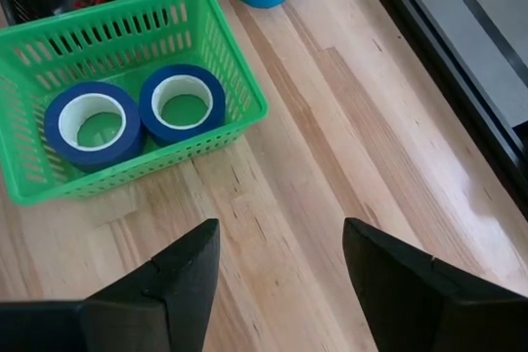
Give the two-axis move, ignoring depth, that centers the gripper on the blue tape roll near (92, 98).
125 mm left, then 30 mm up
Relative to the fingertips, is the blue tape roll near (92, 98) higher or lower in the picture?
higher
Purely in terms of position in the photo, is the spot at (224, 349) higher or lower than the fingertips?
lower
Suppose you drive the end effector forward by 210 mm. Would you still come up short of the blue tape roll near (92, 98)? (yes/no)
no
